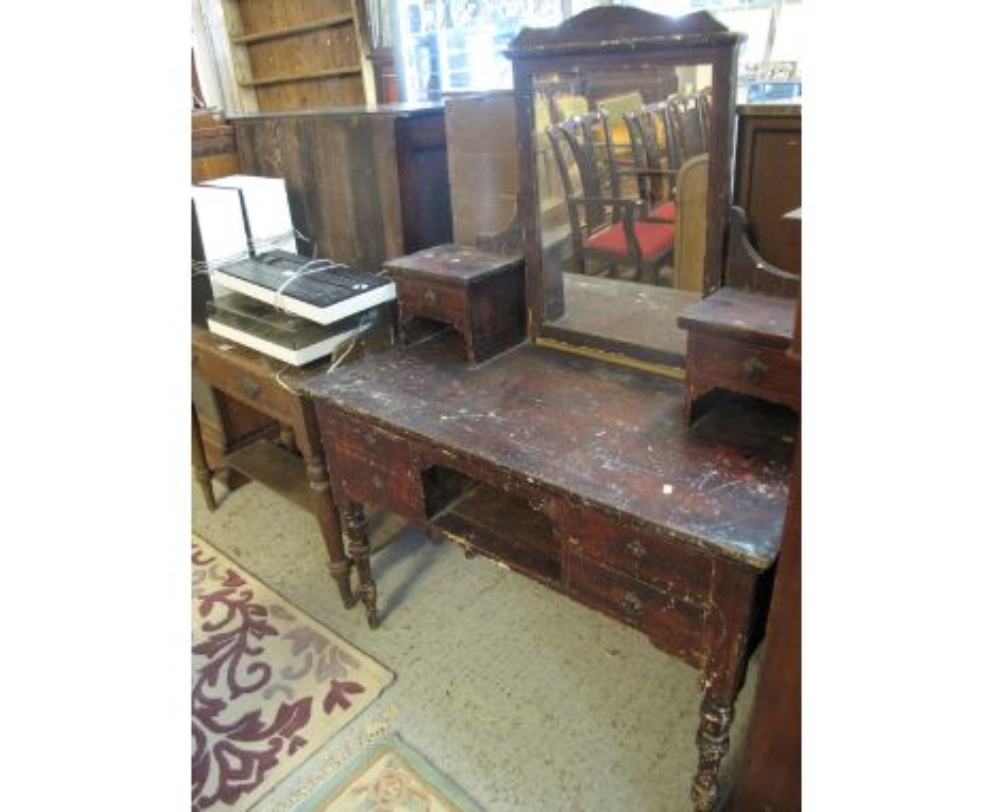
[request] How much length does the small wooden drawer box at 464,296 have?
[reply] roughly 0.33 m
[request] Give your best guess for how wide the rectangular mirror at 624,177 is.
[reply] roughly 0.41 m
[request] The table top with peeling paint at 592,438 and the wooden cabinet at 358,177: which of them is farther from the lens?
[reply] the wooden cabinet
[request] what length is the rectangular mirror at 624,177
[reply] roughly 0.70 m
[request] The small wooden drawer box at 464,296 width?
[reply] roughly 0.23 m
